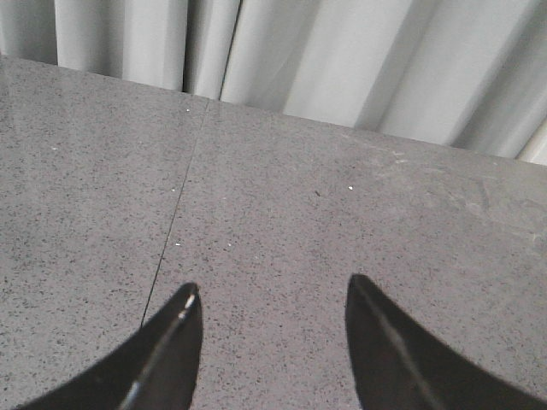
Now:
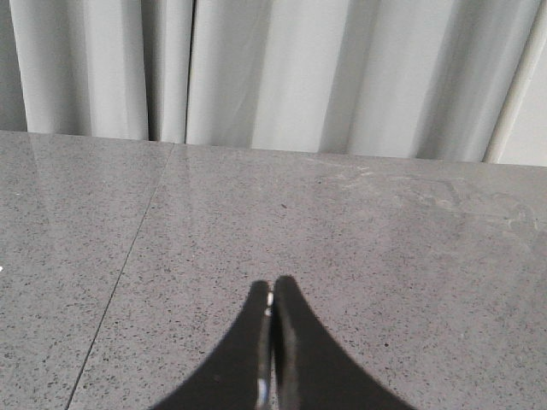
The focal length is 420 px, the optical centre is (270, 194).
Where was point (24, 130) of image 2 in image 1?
[54, 63]
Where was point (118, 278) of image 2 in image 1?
[159, 263]
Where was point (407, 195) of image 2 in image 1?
[438, 193]
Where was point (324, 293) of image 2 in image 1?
hidden
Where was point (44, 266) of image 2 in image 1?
[87, 242]
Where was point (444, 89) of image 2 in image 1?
[497, 80]
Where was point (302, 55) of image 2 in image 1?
[357, 24]
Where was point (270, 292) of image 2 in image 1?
on the gripper
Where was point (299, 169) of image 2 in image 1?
[334, 147]
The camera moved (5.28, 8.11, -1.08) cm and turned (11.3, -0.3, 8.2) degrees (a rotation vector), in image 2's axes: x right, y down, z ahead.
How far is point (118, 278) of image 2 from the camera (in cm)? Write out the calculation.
In image 1: (159, 263)
Lens distortion: small
Corrected for the turn = (159, 263) rotated by (-11.3, 0.3, -8.2) degrees = (173, 368)
Shift in y = 368 - 278 = 90 px
Pixels from centre = 368 - 194 = 174 px
Depth = (focal length × move down - pixels from centre × move ahead) / shift = (420 × 8.11 - 174 × (-1.08)) / 90 = (3406.2 - (-187.92)) / 90 = 3594.12 / 90 = 39.9 cm
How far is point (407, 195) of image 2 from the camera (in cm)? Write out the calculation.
In image 1: (438, 193)
Lens distortion: small
Corrected for the turn = (438, 193) rotated by (-11.3, 0.3, -8.2) degrees = (447, 252)
Shift in y = 252 - 195 = 57 px
Pixels from centre = 252 - 194 = 58 px
Depth = (focal length × move down - pixels from centre × move ahead) / shift = (420 × 8.11 - 58 × (-1.08)) / 57 = (3406.2 - (-62.64)) / 57 = 3468.84 / 57 = 60.9 cm
